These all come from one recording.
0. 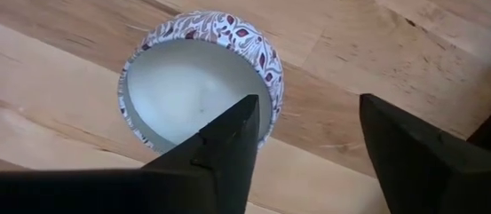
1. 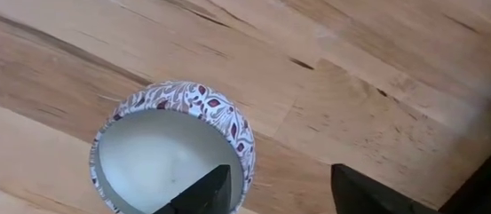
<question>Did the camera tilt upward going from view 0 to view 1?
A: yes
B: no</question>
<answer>A: yes</answer>
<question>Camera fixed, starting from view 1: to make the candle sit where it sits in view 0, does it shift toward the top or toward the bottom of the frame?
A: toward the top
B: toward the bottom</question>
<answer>A: toward the top</answer>
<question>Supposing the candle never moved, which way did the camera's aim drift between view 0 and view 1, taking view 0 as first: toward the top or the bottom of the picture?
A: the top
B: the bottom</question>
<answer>A: the top</answer>
